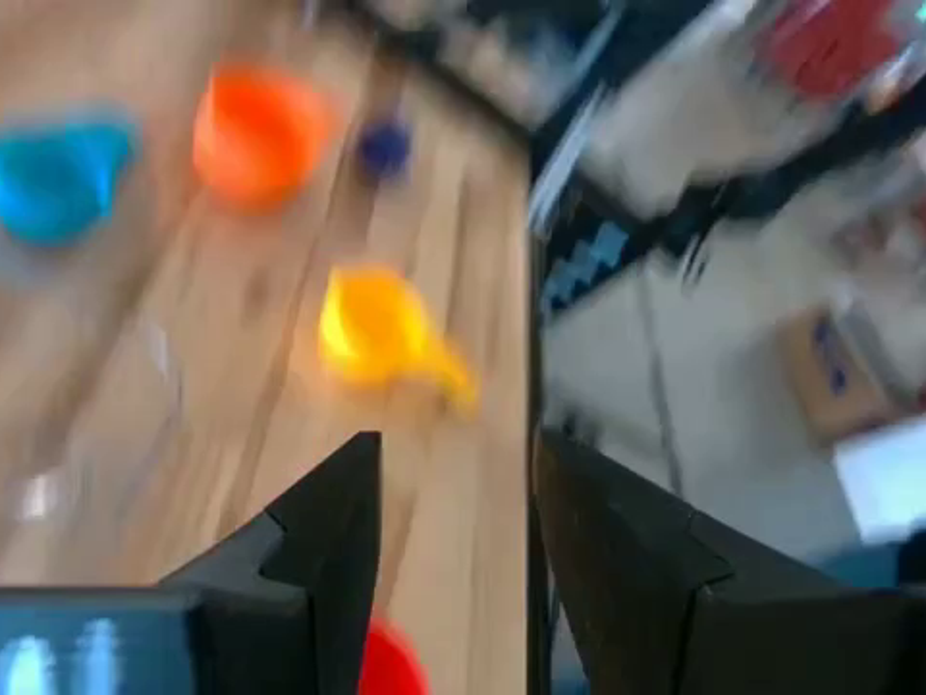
For alignment with the red cup @ (398, 659), how should the TCP move sideways and vertically in the tool frame?
=> Left: 1.6 cm, down: 20.1 cm.
Determine whether the yellow measuring cup @ (381, 346) is within 20 cm of the end-effector fingertips.
=> No.
From the camera, how far is the red cup @ (398, 659)?
=> 31.9 cm.
